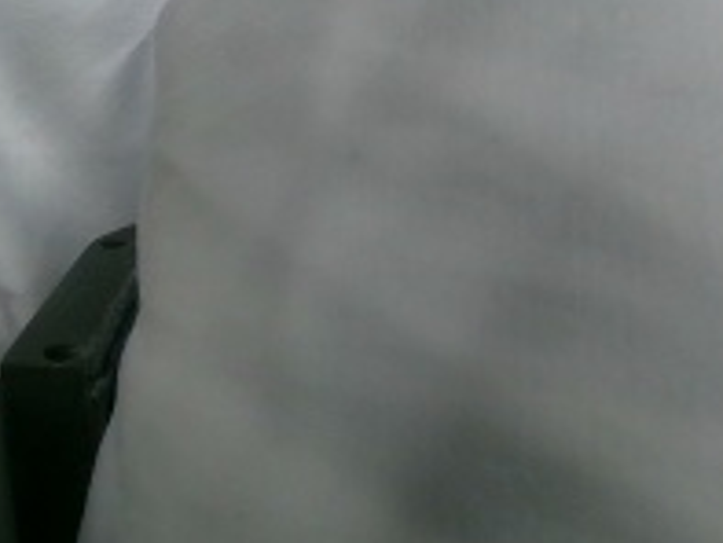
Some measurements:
Tell which is farther away: point column 23, row 379 or point column 56, row 225.
Answer: Point column 56, row 225
How far into the scene is point column 75, row 310, counting from the camera?
Answer: 8.6 centimetres
Estimate depth: point column 20, row 108.
Answer: 9.9 centimetres
Can you measure point column 20, row 108 to point column 75, row 310?
Answer: 3.1 centimetres
